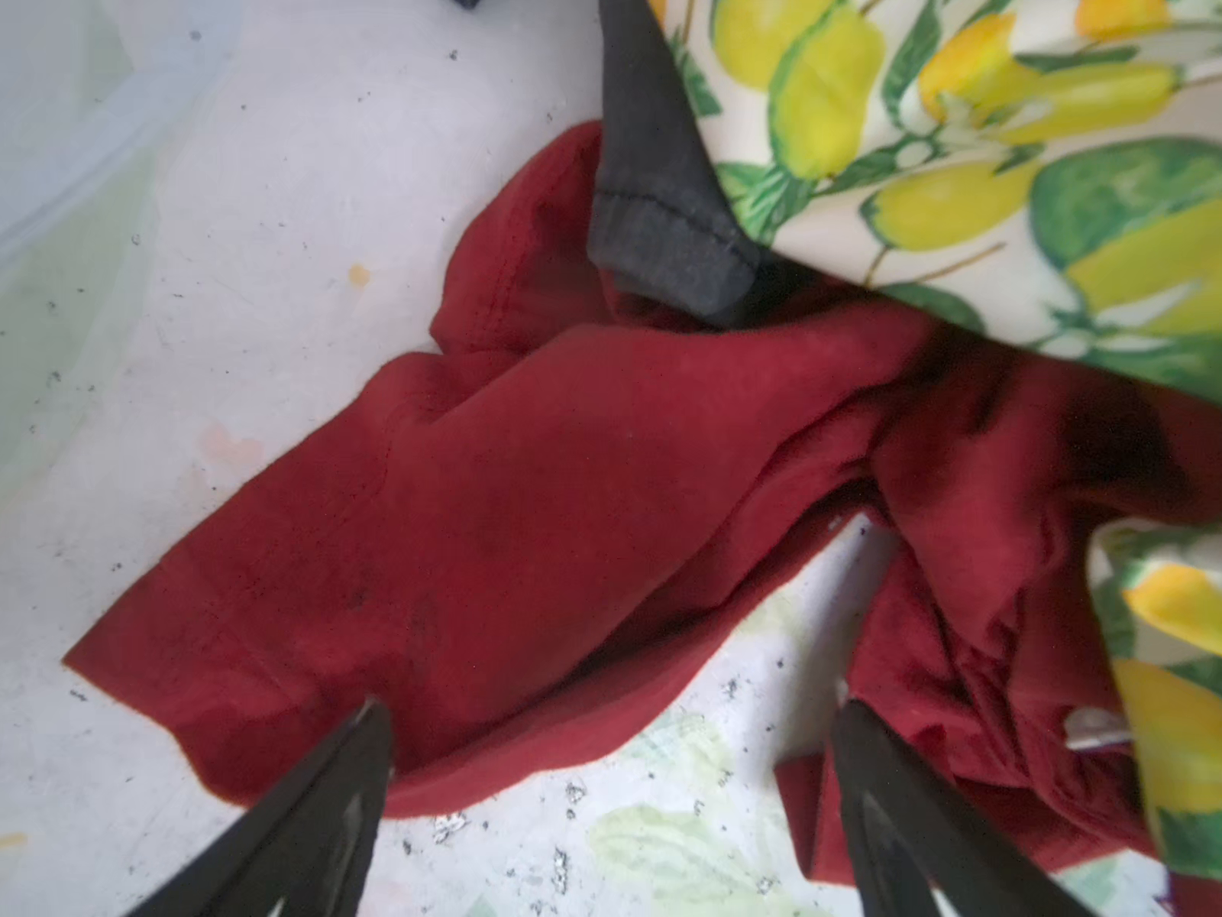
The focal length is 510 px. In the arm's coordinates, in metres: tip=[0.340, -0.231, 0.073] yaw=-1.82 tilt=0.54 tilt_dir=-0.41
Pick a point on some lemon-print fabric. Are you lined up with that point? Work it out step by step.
Lemon-print fabric: pixel (1083, 173)
Where the gripper would land: (597, 681)
Error right in the image ≈ 0.062 m
Error up in the image ≈ 0.084 m
Image right, in the arm's axes = (cos(yaw), sin(yaw)) = (cos(-1.82), sin(-1.82)) = (-0.247, -0.969)
Image up, in the arm's axes = (-sin(yaw), cos(yaw)) = (0.969, -0.247)
Move = error right * image right + error up * image up = 0.062 * (-0.247, -0.969) + 0.084 * (0.969, -0.247) = (0.066, -0.081) m
New position = tip + move = (0.340, -0.231) + (0.066, -0.081) = (0.406, -0.312) m
Length of the move = sqrt(0.066^2 + (-0.081)^2) = 0.104 m
Lined up (within 0.02 m)? 0.104 >= 0.02, so no
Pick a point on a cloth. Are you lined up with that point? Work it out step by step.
Cloth: pixel (507, 549)
Where the gripper would land: (597, 681)
Error right in the image ≈ -0.021 m
Error up in the image ≈ 0.030 m
Image right, in the arm's axes = (cos(yaw), sin(yaw)) = (cos(-1.82), sin(-1.82)) = (-0.247, -0.969)
Image up, in the arm's axes = (-sin(yaw), cos(yaw)) = (0.969, -0.247)
Move = error right * image right + error up * image up = -0.021 * (-0.247, -0.969) + 0.030 * (0.969, -0.247) = (0.034, 0.013) m
New position = tip + move = (0.340, -0.231) + (0.034, 0.013) = (0.374, -0.218) m
Length of the move = sqrt(0.034^2 + 0.013^2) = 0.036 m
Lined up (within 0.02 m)? 0.036 >= 0.02, so no
